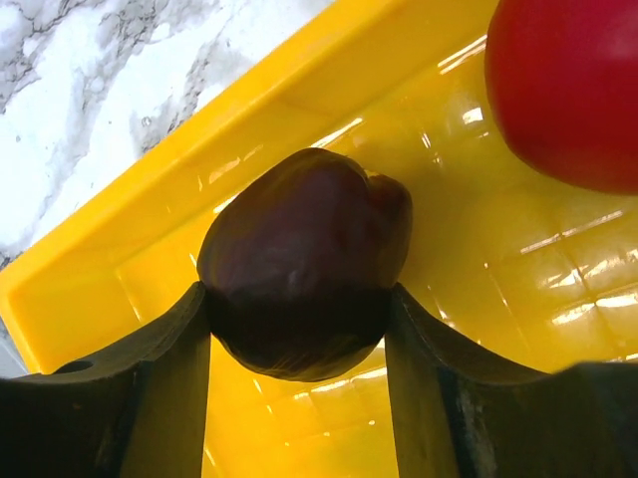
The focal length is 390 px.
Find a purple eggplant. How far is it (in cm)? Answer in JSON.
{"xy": [303, 270], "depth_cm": 11.0}
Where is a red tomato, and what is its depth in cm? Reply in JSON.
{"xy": [569, 90], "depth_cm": 8.4}
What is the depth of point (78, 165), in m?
0.243
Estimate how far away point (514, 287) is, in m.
0.158
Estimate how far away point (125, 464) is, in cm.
6.6
